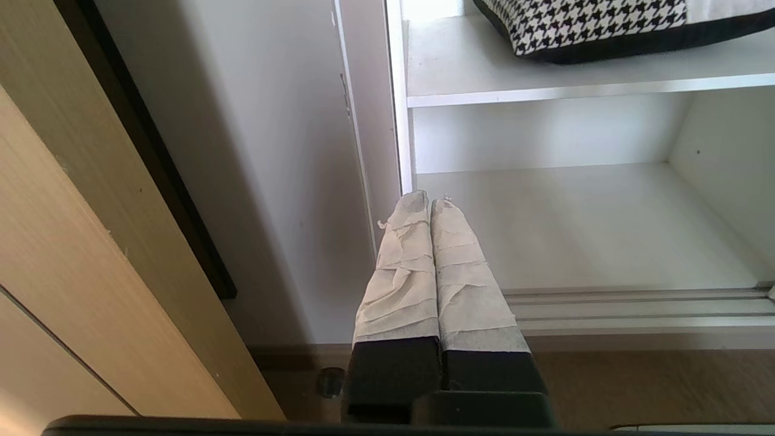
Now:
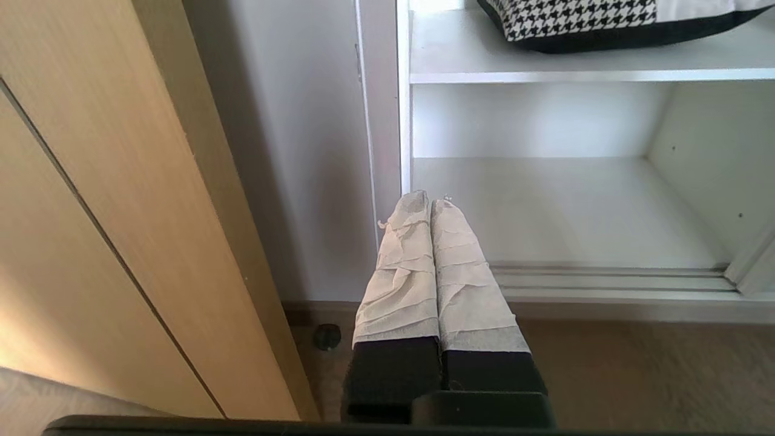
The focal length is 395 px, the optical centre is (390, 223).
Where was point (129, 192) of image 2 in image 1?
[58, 290]
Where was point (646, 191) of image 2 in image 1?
[670, 200]
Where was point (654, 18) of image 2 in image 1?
[684, 19]
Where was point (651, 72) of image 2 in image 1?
[683, 81]
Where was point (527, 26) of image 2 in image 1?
[537, 37]
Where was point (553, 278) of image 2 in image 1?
[575, 306]
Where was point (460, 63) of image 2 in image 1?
[462, 81]
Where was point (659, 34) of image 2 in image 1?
[690, 36]
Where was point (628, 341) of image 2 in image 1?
[664, 375]
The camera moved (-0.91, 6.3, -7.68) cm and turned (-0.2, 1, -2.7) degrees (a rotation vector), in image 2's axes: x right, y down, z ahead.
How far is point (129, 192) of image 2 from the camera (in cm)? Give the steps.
In image 1: (58, 290)
Lens distortion: small
Without the rotation = (58, 290) rotated by (0.2, -1, 2.7) degrees = (43, 273)
Shift in x = 43 - 129 = -86 px
Pixels from centre = 43 - 390 = -347 px
Depth = (focal length * move right - pixels from centre * move ahead) / shift = (395 * (-0.91) - (-347) * (-7.68)) / (-86) = (-359.45 - 2664.96) / (-86) = -3024.41 / (-86) = 35.2 cm
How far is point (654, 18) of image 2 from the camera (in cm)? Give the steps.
In image 1: (684, 19)
Lens distortion: small
Without the rotation = (684, 19) rotated by (0.2, -1, 2.7) degrees = (683, 34)
Shift in x = 683 - 654 = 29 px
Pixels from centre = 683 - 390 = 293 px
Depth = (focal length * move right - pixels from centre * move ahead) / shift = (395 * (-0.91) - 293 * (-7.68)) / 29 = (-359.45 - (-2250.24)) / 29 = 1890.79 / 29 = 65.2 cm
